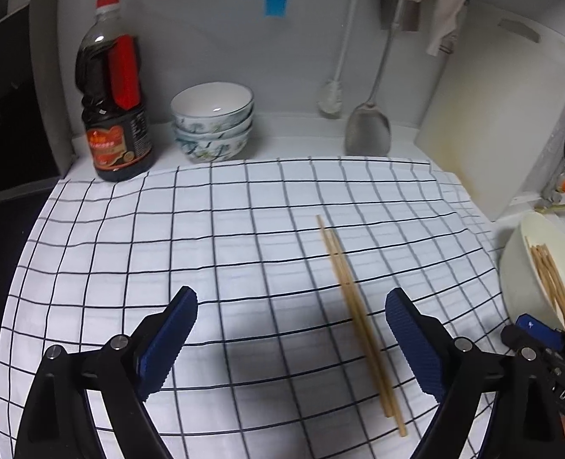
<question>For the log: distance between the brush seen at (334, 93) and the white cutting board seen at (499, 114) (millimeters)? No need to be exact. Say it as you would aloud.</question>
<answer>three hundred nineteen millimetres</answer>
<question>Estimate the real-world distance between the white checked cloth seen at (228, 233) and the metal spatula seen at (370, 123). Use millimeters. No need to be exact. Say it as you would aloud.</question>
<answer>two hundred ninety-two millimetres</answer>
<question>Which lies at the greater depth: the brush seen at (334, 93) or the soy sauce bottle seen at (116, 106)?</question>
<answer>the brush</answer>
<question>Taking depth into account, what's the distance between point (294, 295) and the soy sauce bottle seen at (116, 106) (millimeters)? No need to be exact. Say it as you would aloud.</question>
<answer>three hundred thirteen millimetres</answer>
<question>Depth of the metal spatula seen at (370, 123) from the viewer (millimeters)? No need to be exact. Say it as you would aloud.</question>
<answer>three hundred eighty-seven millimetres</answer>
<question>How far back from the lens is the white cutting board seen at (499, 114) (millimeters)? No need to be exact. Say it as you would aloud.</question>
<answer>three hundred eleven millimetres</answer>
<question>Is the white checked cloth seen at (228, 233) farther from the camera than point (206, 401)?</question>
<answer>yes</answer>
